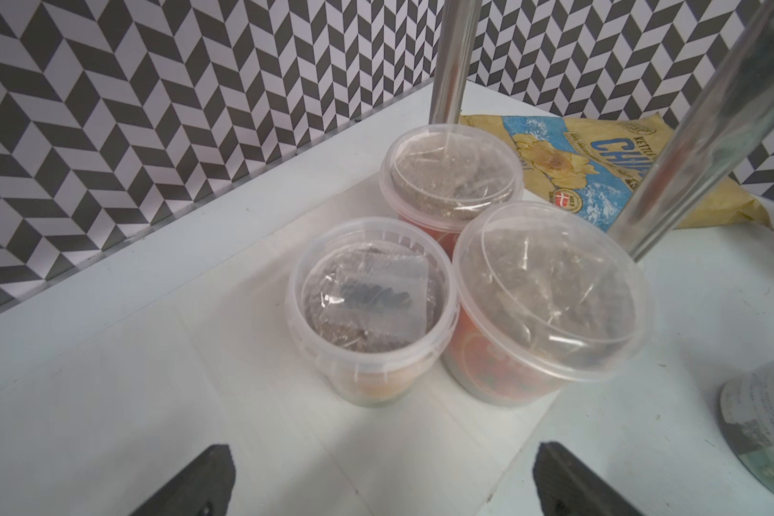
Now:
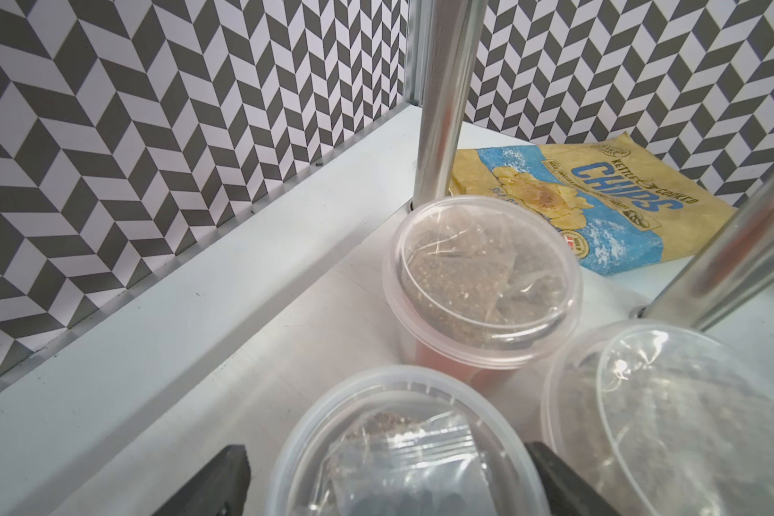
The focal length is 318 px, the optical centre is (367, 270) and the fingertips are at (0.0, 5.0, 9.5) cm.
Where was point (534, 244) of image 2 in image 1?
[495, 162]
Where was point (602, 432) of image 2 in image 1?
[483, 258]
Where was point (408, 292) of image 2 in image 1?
[396, 183]
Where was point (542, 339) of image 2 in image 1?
[478, 213]
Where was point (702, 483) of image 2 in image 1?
[543, 289]
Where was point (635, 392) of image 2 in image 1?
[520, 242]
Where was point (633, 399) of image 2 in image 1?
[512, 245]
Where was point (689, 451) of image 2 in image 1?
[540, 272]
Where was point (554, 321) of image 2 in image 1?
[488, 202]
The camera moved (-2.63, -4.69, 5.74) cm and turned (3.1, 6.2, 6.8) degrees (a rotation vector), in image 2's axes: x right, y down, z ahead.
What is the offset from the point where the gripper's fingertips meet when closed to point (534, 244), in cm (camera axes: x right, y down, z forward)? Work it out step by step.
In image 1: (495, 162)
Lens distortion: small
With the camera's turn undone = (495, 162) rotated by (-3.1, -6.2, -6.8) degrees = (443, 173)
Disparity in x = 443 − 534 = -91 px
Pixels from centre = 443 − 367 = 76 px
Depth = (focal length × move right − pixels from centre × move ahead) ÷ disparity = (318 × (-2.63) − 76 × 5.74) ÷ (-91) = (-836.34 − 436.24) ÷ (-91) = -1272.58 ÷ (-91) = 14.0 cm
Right of the camera = (x − centre x) × depth ÷ focal length = (534 − 367) × 14.0 ÷ 318 = 7.4 cm
Down from the camera = (y − centre y) × depth ÷ focal length = (244 − 270) × 14.0 ÷ 318 = -1.1 cm
Offset = (right, down, depth) − fingertips = (7.4, -1.1, 14.0) − (0.0, 5.0, 9.5) = (7.4, -6.1, 4.5) cm
Is that point where the fingertips would close? no
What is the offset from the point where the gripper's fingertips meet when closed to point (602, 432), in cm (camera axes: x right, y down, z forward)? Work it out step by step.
In image 1: (483, 258)
Lens distortion: small
With the camera's turn undone = (483, 258) rotated by (-3.1, -6.2, -6.8) degrees = (444, 264)
Disparity in y = 264 − 432 = -168 px
Pixels from centre = 264 − 270 = -6 px
Depth = (focal length × move down − pixels from centre × move ahead) ÷ disparity = (318 × (-4.69) − (-6) × 5.74) ÷ (-168) = (-1491.42 − (-34.44)) ÷ (-168) = -1456.98 ÷ (-168) = 8.7 cm
Right of the camera ≈ 6.4 cm
Down from the camera ≈ 4.1 cm
Offset = (right, down, depth) − fingertips = (6.4, 4.1, 8.7) − (0.0, 5.0, 9.5) = (6.4, -0.9, -0.8) cm
Is that point where the fingertips would close? no
